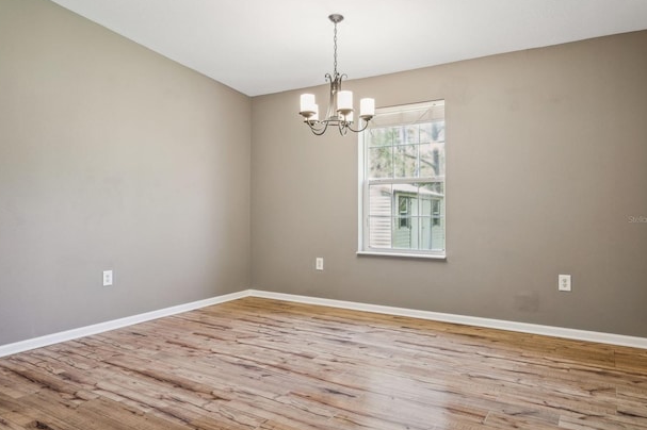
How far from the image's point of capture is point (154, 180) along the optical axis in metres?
3.67

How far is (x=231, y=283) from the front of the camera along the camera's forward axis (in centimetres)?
455

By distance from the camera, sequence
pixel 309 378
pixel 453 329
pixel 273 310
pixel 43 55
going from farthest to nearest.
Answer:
pixel 273 310, pixel 453 329, pixel 43 55, pixel 309 378

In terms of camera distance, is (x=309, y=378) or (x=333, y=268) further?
(x=333, y=268)

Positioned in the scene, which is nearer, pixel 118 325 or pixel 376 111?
pixel 118 325

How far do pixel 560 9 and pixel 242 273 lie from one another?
3796 millimetres

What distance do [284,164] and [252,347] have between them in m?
2.29

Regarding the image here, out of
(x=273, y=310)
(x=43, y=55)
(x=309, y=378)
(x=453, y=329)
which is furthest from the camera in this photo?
(x=273, y=310)

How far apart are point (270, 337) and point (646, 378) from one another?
2.40 meters

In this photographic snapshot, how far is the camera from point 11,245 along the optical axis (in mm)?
2676

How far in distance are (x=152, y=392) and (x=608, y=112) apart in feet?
12.0

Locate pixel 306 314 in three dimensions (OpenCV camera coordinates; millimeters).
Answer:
(-164, 952, 3895)

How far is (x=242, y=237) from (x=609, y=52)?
3807 mm

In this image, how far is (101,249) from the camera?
127 inches

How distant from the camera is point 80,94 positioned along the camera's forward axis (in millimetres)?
3093

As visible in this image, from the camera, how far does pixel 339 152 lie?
427 cm

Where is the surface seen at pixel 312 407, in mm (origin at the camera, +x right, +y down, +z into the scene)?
(-52, 928, 1963)

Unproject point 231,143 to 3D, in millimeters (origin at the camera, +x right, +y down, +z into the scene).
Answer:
(-1020, -800, 4559)

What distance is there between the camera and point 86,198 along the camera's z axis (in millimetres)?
3121

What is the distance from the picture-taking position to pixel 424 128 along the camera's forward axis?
12.9 feet

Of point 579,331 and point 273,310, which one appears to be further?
point 273,310

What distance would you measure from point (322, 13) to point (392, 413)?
2607 mm

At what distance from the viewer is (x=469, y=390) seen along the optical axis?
2165mm
